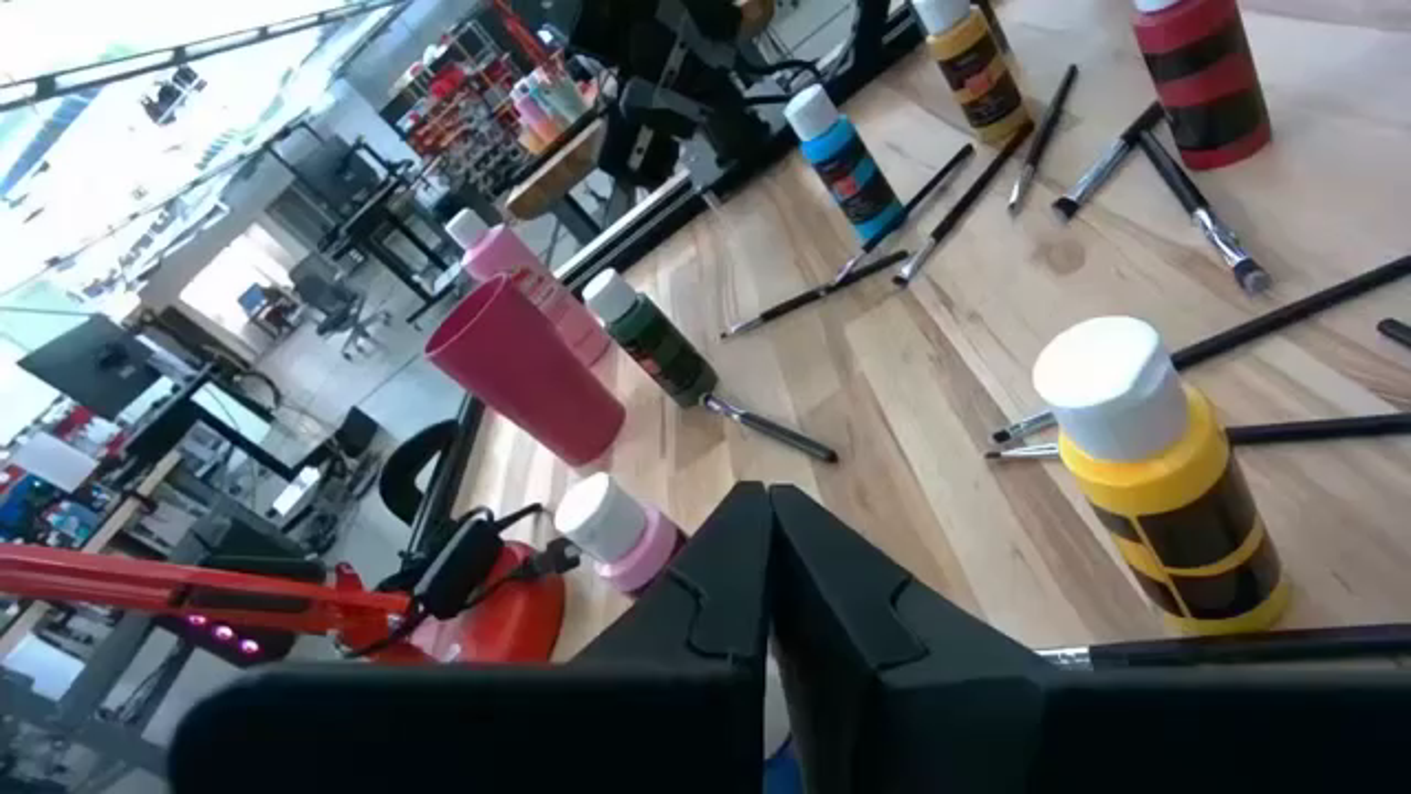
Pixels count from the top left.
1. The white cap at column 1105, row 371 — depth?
approximately 6.0 inches
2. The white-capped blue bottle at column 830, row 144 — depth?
approximately 17.0 inches
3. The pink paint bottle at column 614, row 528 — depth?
approximately 10.5 inches
